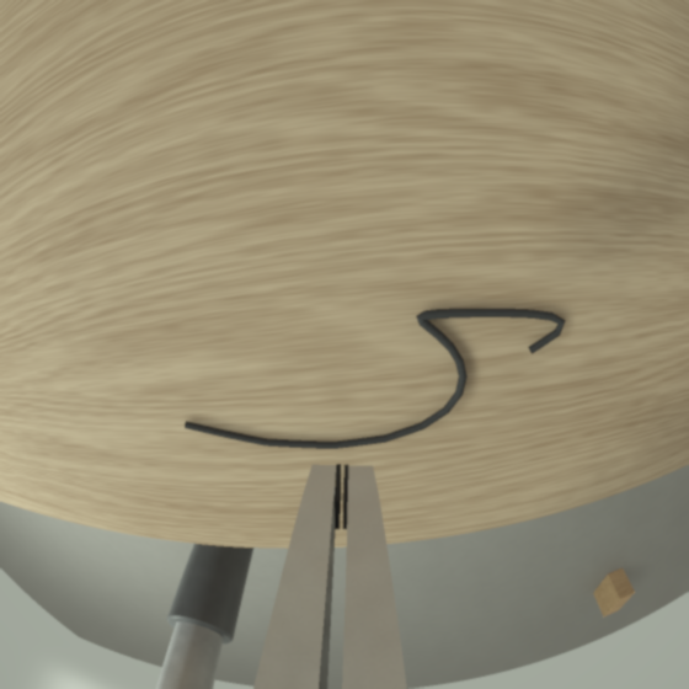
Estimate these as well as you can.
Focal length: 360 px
<question>depth of the surface at (295, 318)
In mm, please.</question>
<answer>The z-distance from the camera to the surface at (295, 318) is 177 mm.</answer>
<question>In three-dimensional space, how far apart are the surface at (352, 294) and the surface at (288, 274)? In mm, please.</question>
<answer>Measured point to point, the surface at (352, 294) and the surface at (288, 274) are 33 mm apart.</answer>
<question>From the camera, how far is the surface at (112, 112)? In mm, please.</question>
<answer>The camera sees the surface at (112, 112) at a depth of 132 mm.</answer>
<question>Would the surface at (288, 274) be more than 83 mm from the camera in this shot?</question>
<answer>Yes</answer>
<question>How far into the scene is the surface at (352, 294), counting from the camera? In mm, please.</question>
<answer>The camera sees the surface at (352, 294) at a depth of 172 mm.</answer>
